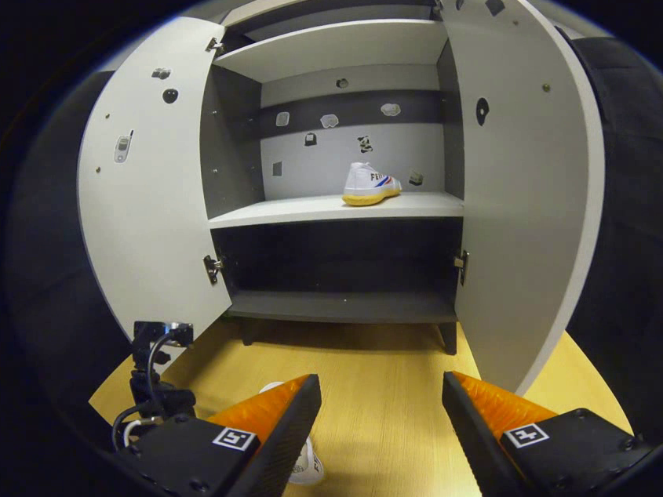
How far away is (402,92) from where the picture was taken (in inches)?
20.18

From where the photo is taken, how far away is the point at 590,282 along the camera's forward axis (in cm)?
54.6

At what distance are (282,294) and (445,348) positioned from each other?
386 millimetres

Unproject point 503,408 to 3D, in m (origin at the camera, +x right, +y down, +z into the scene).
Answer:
(0.072, 0.081, 0.069)

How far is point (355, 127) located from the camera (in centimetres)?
57.9

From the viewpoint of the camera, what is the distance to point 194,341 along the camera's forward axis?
58.1 cm

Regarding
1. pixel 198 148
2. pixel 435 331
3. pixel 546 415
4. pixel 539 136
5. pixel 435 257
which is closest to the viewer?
pixel 546 415

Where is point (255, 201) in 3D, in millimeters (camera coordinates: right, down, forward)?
(-209, -146, 649)

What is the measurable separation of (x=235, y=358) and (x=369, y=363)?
12.47 inches

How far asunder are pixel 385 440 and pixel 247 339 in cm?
41.2

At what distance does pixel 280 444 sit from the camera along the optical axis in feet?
0.224

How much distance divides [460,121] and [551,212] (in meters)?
0.341

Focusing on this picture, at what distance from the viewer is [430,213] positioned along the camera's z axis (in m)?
0.347

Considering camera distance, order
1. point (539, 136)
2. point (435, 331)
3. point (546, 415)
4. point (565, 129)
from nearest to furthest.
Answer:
point (546, 415) < point (565, 129) < point (539, 136) < point (435, 331)

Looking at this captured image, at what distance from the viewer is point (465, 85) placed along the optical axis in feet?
0.793

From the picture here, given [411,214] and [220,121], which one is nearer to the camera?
[411,214]

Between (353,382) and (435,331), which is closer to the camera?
(353,382)

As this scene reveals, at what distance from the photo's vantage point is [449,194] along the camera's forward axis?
500 mm

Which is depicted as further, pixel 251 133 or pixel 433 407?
pixel 251 133

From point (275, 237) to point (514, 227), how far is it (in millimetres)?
670

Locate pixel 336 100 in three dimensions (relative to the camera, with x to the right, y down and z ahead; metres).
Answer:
(-0.010, -0.448, 0.562)

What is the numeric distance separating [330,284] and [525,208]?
45.8 centimetres

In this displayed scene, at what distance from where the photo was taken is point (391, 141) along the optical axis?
1.874 feet
